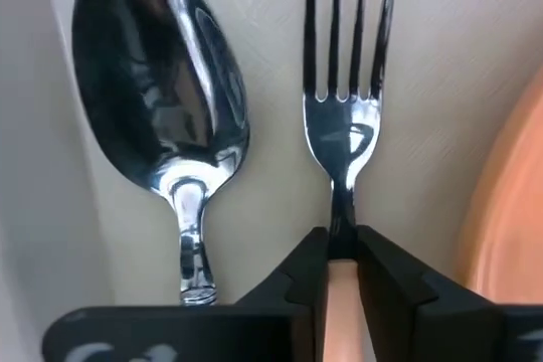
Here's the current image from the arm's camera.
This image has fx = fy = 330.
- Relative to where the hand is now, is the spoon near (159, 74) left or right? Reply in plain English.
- The spoon near (159, 74) is positioned to the gripper's left.
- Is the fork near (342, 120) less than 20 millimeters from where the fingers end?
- No
